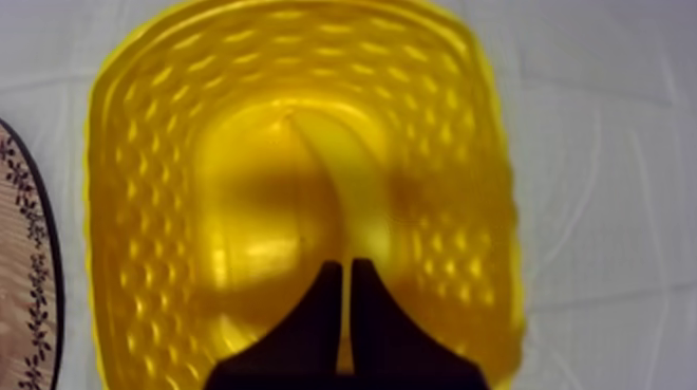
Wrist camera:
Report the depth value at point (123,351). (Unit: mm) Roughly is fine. 151
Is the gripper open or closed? Nearly closed.
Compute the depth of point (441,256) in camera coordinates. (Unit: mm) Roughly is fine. 221
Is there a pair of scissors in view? No, there is not.
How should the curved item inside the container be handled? It should be grasped gently so that it is not bruised or crushed.
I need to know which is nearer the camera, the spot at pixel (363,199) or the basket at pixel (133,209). basket
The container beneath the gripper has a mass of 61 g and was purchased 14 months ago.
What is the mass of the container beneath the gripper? The container has a mass of 61 g.
